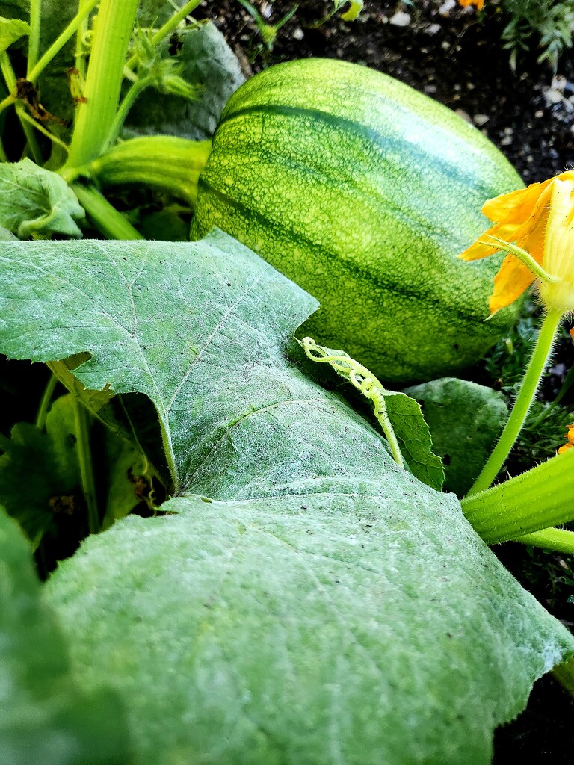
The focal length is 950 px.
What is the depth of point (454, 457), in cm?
70.0
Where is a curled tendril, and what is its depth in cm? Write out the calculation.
Pixel: (359, 383)
Edges: (312, 338), (403, 465)
Apparent size = √((403 − 312)² + (465 − 338)²) = 156 px
True size ≈ 9.8 cm
Depth = focal length × true size / apparent size = 950 × 9.8 / 156 = 59.7 cm
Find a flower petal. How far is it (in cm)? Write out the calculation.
Pixel: (486, 249)
Edges: (460, 259), (519, 225)
Apparent size = √((519 − 460)² + (259 − 225)²) = 68 px
True size ≈ 4.3 cm
Depth = focal length × true size / apparent size = 950 × 4.3 / 68 = 60.1 cm
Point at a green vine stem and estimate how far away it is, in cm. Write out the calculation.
Pixel: (519, 403)
Edges: (483, 490), (558, 311)
Apparent size = √((558 − 483)² + (490 − 311)²) = 194 px
True size ≈ 12.1 cm
Depth = focal length × true size / apparent size = 950 × 12.1 / 194 = 59.3 cm
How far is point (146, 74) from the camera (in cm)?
77.7
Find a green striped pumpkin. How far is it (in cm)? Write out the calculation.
Pixel: (363, 211)
Edges: (251, 80), (483, 352)
Apparent size = √((483 − 251)² + (352 − 80)²) = 358 px
True size ≈ 27.3 cm
Depth = focal length × true size / apparent size = 950 × 27.3 / 358 = 72.4 cm
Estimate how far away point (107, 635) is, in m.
0.367
